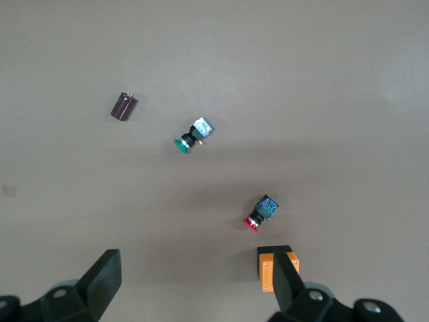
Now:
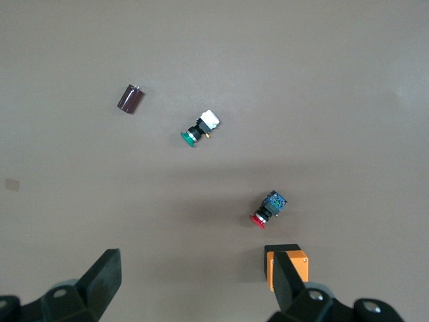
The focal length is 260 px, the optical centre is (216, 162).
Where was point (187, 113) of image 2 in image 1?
[180, 120]
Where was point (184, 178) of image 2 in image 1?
[178, 183]
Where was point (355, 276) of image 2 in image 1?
[345, 275]
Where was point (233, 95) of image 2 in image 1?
[226, 102]
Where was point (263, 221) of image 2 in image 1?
[256, 224]
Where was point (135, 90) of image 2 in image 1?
[127, 98]
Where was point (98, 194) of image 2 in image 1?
[94, 199]
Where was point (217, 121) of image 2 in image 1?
[210, 129]
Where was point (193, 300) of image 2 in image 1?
[189, 299]
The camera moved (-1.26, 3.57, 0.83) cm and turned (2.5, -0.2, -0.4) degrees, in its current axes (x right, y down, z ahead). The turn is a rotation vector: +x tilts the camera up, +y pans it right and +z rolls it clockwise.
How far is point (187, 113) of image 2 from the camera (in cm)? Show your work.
In image 1: (180, 120)
Lens distortion: small
Without the rotation = (180, 120) rotated by (-2.5, 0.2, 0.4) degrees = (181, 131)
Shift in y = 131 − 113 = 18 px
Pixels from centre = 131 − 162 = -31 px
Depth = (focal length × move down − pixels from centre × move ahead) ÷ shift = (260 × 3.57 − (-31) × 0.83) ÷ 18 = (928.2 − (-25.73)) ÷ 18 = 953.93 ÷ 18 = 53.0 cm
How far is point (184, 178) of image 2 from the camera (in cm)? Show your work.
In image 1: (178, 183)
Lens distortion: small
Without the rotation = (178, 183) rotated by (-2.5, 0.2, 0.4) degrees = (179, 194)
Shift in y = 194 − 178 = 16 px
Pixels from centre = 194 − 162 = 32 px
Depth = (focal length × move down − pixels from centre × move ahead) ÷ shift = (260 × 3.57 − 32 × 0.83) ÷ 16 = (928.2 − 26.56) ÷ 16 = 901.64 ÷ 16 = 56.4 cm
